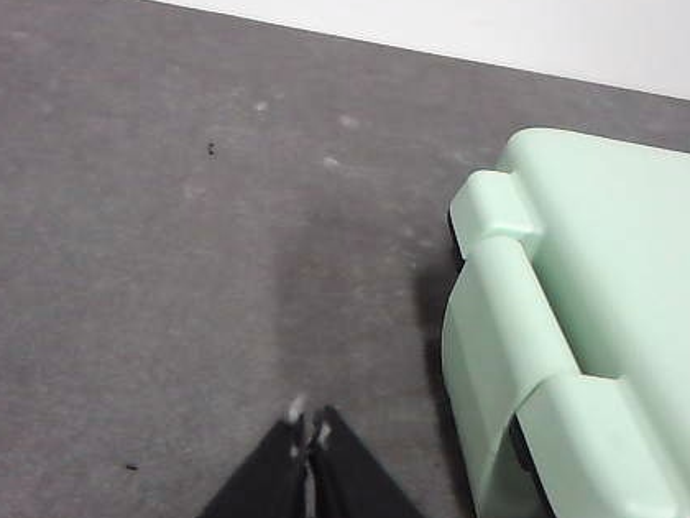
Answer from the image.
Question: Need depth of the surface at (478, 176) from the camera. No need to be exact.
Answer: 32 cm.

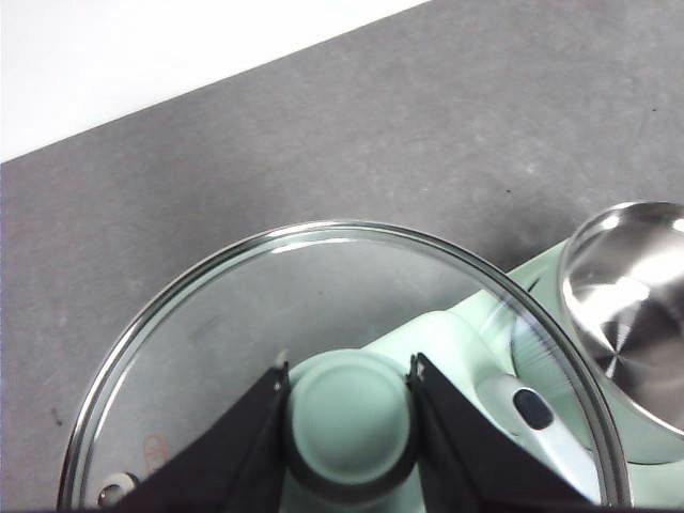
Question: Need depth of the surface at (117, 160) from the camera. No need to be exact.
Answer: 50 cm.

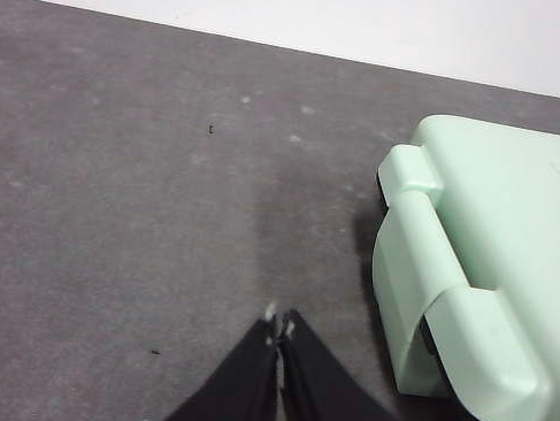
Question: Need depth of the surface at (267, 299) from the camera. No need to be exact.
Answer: 30 cm.

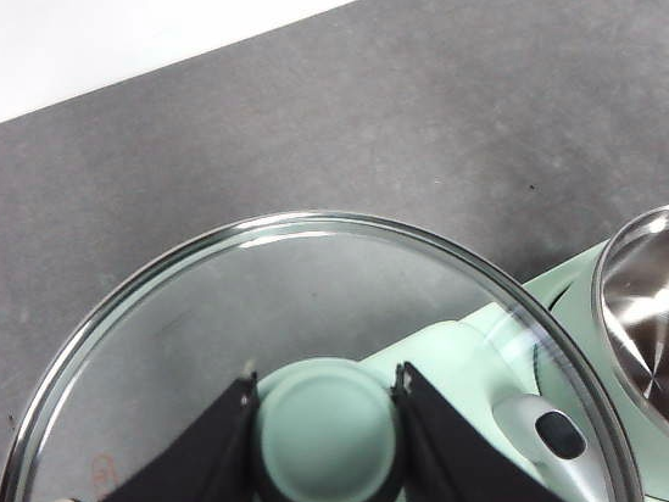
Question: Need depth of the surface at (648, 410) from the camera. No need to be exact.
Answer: 27 cm.

